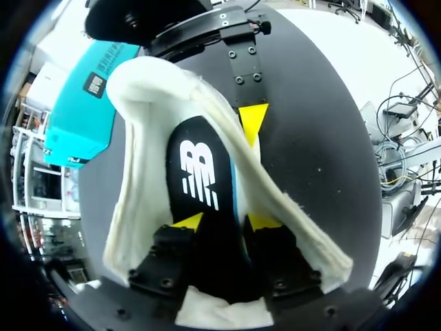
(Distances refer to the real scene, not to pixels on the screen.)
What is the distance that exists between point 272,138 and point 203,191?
83mm

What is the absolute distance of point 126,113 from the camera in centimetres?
6.9

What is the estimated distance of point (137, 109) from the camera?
7.3 centimetres

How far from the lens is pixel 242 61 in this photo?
8.3 cm

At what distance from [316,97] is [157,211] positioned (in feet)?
0.637

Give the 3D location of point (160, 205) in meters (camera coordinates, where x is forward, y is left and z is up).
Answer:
(0.105, 0.050, -0.034)

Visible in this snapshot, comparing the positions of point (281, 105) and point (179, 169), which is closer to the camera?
point (179, 169)

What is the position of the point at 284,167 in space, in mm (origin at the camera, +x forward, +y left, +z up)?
(129, -57, -5)

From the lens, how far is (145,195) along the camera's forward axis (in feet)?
0.305

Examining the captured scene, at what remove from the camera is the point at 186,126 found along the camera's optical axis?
0.113 m

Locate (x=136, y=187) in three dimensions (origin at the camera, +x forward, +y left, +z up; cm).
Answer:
(8.3, 5.7, -1.6)

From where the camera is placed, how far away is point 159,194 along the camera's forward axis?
0.106 m

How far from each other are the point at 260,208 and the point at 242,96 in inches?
3.03

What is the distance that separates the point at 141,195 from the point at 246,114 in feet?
0.303

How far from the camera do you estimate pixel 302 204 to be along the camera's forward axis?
0.118 m

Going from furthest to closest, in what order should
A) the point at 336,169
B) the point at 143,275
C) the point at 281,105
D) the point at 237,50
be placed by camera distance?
the point at 281,105
the point at 336,169
the point at 237,50
the point at 143,275

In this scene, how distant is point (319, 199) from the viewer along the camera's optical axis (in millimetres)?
113

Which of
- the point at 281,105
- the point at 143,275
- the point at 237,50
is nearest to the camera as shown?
the point at 143,275

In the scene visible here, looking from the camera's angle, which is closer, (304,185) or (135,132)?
(135,132)

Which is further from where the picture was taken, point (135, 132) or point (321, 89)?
point (321, 89)

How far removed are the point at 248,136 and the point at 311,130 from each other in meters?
0.075

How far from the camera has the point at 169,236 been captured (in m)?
0.075

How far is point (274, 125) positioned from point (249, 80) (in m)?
0.065
